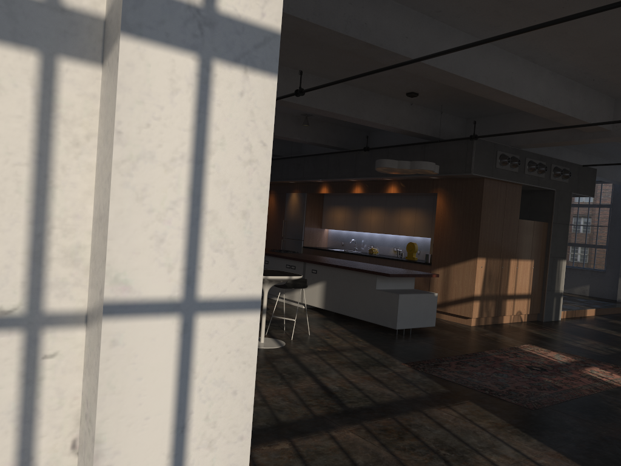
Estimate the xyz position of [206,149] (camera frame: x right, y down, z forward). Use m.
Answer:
(-0.31, -0.23, 1.31)

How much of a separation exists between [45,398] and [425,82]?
7929 mm

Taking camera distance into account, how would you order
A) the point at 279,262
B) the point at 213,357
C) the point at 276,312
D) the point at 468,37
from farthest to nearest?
the point at 279,262 → the point at 276,312 → the point at 468,37 → the point at 213,357

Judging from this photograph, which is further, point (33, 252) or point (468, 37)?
point (468, 37)

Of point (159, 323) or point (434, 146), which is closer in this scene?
point (159, 323)

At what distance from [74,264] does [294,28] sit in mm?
4364

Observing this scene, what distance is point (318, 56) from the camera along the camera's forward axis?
7490 mm

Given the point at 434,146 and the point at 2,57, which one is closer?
the point at 2,57

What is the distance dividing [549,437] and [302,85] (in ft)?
19.8

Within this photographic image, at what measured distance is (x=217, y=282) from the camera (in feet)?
4.45

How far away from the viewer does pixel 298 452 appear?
383cm

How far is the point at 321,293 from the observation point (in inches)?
389

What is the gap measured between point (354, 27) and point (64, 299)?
460cm

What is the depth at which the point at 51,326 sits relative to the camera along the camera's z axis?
49.4 inches

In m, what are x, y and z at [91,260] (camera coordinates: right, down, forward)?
(-0.58, 0.04, 1.28)

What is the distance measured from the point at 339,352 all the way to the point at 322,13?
13.3ft

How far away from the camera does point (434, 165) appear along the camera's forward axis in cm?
876

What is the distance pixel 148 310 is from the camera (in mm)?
1255

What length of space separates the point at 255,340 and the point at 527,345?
7.73 meters

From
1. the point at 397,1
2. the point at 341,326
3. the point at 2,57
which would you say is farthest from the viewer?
the point at 341,326

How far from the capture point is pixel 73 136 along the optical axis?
1.25 m

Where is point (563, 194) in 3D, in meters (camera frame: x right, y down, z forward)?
(4.79, -1.05, 11.17)

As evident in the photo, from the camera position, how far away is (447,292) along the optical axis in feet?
33.6
